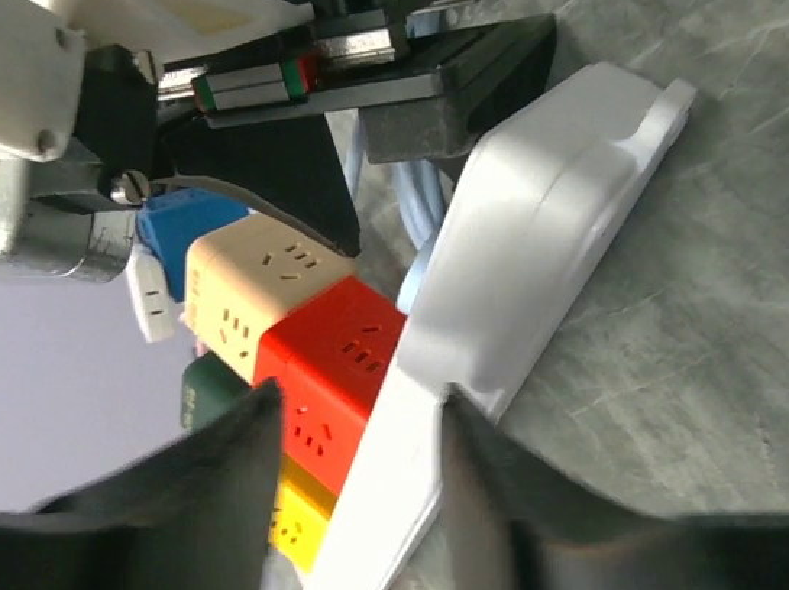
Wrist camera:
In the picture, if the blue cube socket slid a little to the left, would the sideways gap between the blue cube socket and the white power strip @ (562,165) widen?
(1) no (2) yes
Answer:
(2)
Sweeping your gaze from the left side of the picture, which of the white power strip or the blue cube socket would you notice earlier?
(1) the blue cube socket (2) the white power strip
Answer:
(1)
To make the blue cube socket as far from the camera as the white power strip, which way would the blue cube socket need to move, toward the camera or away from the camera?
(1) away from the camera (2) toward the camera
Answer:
(2)
